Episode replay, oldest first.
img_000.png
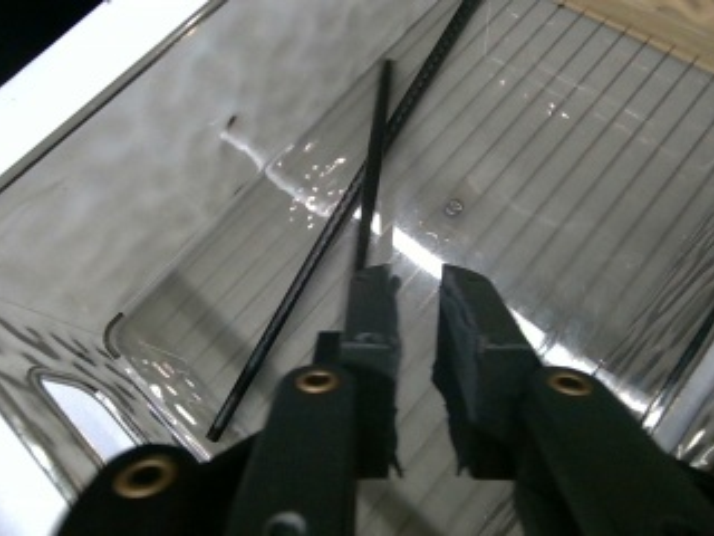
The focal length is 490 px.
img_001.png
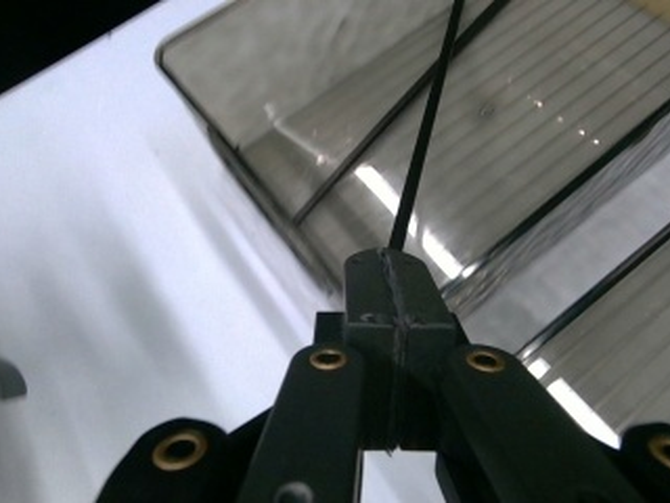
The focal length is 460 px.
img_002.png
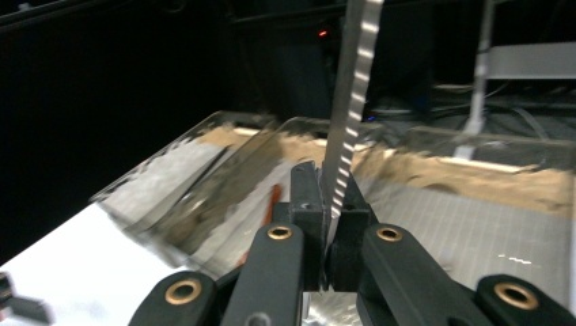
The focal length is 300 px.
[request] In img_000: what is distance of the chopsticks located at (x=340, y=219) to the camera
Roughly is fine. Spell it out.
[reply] Nineteen centimetres.
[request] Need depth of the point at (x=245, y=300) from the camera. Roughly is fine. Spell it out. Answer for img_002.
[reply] Five centimetres.
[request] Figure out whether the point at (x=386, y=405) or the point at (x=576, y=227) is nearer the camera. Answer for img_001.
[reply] The point at (x=386, y=405).
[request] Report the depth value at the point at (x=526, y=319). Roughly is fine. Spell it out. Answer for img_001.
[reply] Nineteen centimetres.
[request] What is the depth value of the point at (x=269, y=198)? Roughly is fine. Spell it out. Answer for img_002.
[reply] Forty-four centimetres.
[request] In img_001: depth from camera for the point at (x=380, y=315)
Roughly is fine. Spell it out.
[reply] Eight centimetres.
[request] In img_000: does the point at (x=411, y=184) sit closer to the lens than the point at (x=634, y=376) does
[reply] Nope.
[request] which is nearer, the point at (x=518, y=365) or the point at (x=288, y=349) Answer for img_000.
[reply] The point at (x=518, y=365).
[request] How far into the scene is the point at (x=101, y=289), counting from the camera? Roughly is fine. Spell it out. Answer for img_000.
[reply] Eighteen centimetres.
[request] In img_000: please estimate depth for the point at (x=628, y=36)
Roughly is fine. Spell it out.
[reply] Twenty-one centimetres.
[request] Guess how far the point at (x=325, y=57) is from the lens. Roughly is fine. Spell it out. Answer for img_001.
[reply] Twenty-five centimetres.
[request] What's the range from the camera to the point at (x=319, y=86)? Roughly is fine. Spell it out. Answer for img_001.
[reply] Twenty-six centimetres.
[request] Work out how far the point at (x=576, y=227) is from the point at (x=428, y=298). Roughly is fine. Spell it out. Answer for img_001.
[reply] Sixteen centimetres.
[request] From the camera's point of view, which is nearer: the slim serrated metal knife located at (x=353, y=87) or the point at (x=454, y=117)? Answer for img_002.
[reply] The slim serrated metal knife located at (x=353, y=87).
